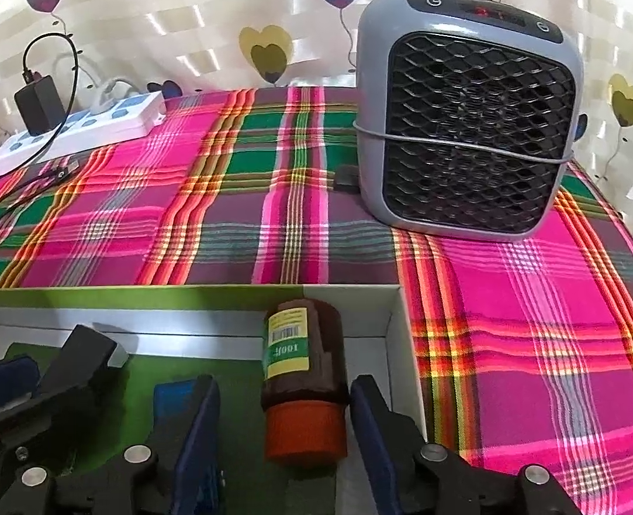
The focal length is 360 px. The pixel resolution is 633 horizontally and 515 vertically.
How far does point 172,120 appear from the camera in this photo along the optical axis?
1.118 ft

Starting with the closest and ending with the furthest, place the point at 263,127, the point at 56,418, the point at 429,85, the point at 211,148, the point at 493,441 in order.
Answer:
1. the point at 56,418
2. the point at 493,441
3. the point at 429,85
4. the point at 211,148
5. the point at 263,127

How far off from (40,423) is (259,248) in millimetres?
142

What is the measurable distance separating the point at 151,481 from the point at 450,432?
4.35 inches

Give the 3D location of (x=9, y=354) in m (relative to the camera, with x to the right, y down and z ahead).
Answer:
(-0.173, 0.051, 0.143)

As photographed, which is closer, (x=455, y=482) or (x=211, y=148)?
(x=455, y=482)

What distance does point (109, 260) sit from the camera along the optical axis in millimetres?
195

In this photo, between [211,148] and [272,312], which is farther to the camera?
[211,148]

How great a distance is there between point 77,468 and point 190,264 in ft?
0.401

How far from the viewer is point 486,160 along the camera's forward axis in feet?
0.512

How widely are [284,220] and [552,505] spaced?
19.0cm

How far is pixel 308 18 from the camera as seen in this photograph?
0.328 metres

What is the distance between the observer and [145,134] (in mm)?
320

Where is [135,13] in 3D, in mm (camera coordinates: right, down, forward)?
(-194, -287, 303)

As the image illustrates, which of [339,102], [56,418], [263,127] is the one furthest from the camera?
[339,102]

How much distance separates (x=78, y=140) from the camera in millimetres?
309

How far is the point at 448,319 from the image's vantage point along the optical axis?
0.161 m

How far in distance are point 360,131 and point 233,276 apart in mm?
99

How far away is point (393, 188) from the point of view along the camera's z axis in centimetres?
17.8

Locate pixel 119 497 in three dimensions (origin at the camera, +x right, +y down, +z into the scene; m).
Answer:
(-0.040, 0.049, 0.053)

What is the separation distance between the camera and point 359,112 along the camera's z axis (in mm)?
169

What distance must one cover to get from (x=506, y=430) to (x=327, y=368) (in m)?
0.084

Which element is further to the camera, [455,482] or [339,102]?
[339,102]
